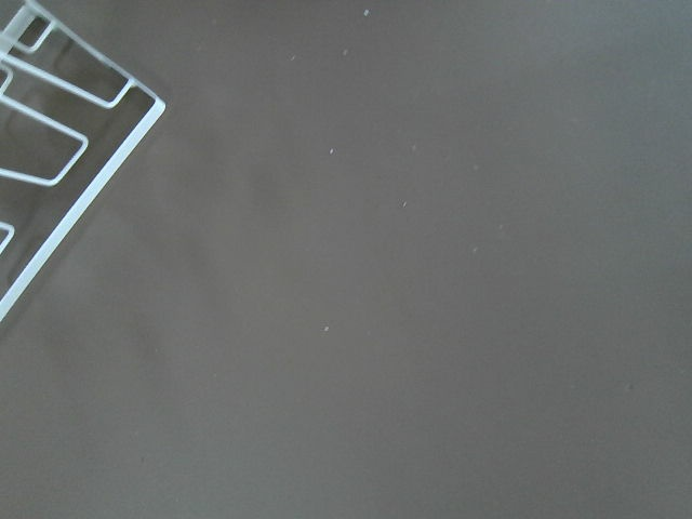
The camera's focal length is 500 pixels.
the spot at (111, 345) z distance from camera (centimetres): 36
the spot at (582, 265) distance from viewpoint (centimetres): 36
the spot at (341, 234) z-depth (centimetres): 36
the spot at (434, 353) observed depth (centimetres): 36
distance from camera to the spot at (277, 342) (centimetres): 36
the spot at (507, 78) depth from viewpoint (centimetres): 37
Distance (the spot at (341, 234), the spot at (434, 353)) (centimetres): 11
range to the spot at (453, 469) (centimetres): 35
